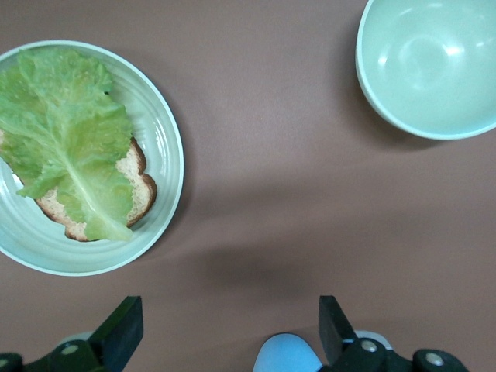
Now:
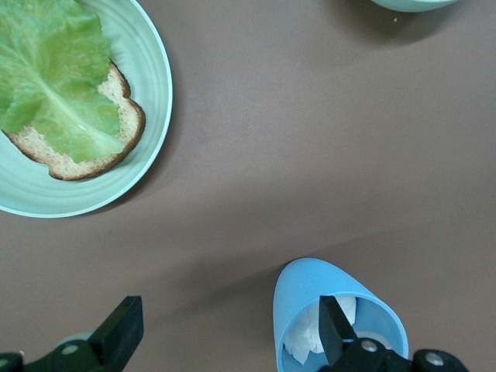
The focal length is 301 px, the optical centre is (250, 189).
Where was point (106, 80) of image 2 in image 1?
[125, 157]
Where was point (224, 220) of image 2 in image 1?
[218, 290]
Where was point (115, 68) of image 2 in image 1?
[135, 146]
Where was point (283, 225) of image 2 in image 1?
[271, 302]
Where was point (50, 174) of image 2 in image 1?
[66, 234]
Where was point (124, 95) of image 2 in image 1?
[139, 173]
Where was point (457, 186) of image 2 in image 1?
[443, 288]
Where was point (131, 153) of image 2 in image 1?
[140, 220]
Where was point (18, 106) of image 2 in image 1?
[44, 179]
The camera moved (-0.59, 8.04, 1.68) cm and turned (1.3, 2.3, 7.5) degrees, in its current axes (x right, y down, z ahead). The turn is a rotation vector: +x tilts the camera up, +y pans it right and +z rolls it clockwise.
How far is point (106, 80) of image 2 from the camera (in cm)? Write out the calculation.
Same point in image 1: (125, 157)
Lens distortion: small
Without the rotation = (125, 157) rotated by (-1.3, -2.3, -7.5) degrees = (108, 181)
Shift in y = 181 - 80 = 101 px
Pixels from centre = 181 - 189 = -8 px
Depth = (focal length × move down - pixels from centre × move ahead) / shift = (301 × 8.04 - (-8) × 1.68) / 101 = (2420.04 - (-13.44)) / 101 = 2433.48 / 101 = 24.1 cm
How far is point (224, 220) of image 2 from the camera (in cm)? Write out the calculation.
Same point in image 1: (218, 290)
Lens distortion: small
Without the rotation = (218, 290) rotated by (-1.3, -2.3, -7.5) degrees = (220, 302)
Shift in y = 302 - 220 = 82 px
Pixels from centre = 302 - 189 = 113 px
Depth = (focal length × move down - pixels from centre × move ahead) / shift = (301 × 8.04 - 113 × 1.68) / 82 = (2420.04 - 189.84) / 82 = 2230.2 / 82 = 27.2 cm
